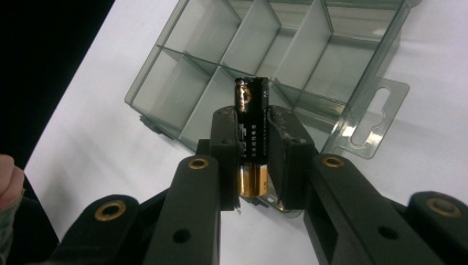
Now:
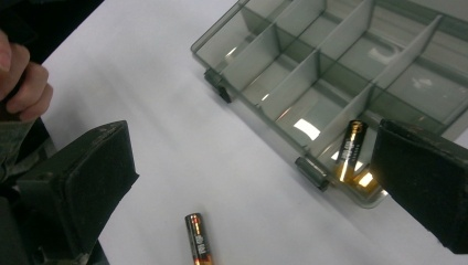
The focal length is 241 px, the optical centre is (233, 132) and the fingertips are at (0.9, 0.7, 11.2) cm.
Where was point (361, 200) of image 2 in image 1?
[282, 211]
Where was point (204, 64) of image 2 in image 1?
[138, 112]
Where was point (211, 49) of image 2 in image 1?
[147, 93]
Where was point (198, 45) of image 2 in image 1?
[131, 96]
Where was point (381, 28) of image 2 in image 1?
[289, 20]
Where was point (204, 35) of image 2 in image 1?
[134, 85]
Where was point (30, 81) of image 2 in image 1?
out of view
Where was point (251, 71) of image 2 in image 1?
[188, 102]
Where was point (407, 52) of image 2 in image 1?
[301, 36]
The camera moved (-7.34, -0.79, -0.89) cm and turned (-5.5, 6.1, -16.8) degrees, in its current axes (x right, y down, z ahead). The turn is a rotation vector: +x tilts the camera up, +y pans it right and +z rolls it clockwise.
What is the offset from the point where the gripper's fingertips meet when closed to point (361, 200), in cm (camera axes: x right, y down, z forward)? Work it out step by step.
Same point in image 1: (282, 211)
Lens distortion: small
Corrected for the turn = (282, 211) rotated by (5.5, -6.1, 16.8) degrees = (235, 192)
Parallax in x = 235 − 361 = -126 px
Pixels from centre = 235 − 233 = 2 px
Depth = (focal length × move right − pixels from centre × move ahead) / parallax = (241 × (-7.34) − 2 × (-0.89)) / (-126) = (-1768.94 − (-1.78)) / (-126) = -1767.16 / (-126) = 14.0 cm
Right of the camera = (x − centre x) × depth / focal length = (361 − 233) × 14.0 / 241 = 7.4 cm
Down from the camera = (y − centre y) × depth / focal length = (200 − 132) × 14.0 / 241 = 4.0 cm
Offset = (right, down, depth) − fingertips = (7.4, 4.0, 14.0) − (0.9, 0.7, 11.2) = (6.5, 3.3, 2.8) cm
If I closed now, would that point be between the fingertips? no
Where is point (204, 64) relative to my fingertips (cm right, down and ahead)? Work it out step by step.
Same point in image 1: (138, 112)
Lens distortion: small
Corrected for the turn = (138, 112) rotated by (5.5, -6.1, 16.8) degrees = (119, 55)
Parallax in x = 119 − 204 = -85 px
Pixels from centre = 119 − 233 = -114 px
Depth = (focal length × move right − pixels from centre × move ahead) / parallax = (241 × (-7.34) − (-114) × (-0.89)) / (-85) = (-1768.94 − 101.46) / (-85) = -1870.4 / (-85) = 22.0 cm
Right of the camera = (x − centre x) × depth / focal length = (204 − 233) × 22.0 / 241 = -2.6 cm
Down from the camera = (y − centre y) × depth / focal length = (64 − 132) × 22.0 / 241 = -6.2 cm
Offset = (right, down, depth) − fingertips = (-2.6, -6.2, 22.0) − (0.9, 0.7, 11.2) = (-3.5, -6.9, 10.8) cm
If I closed now, would that point be between the fingertips? no
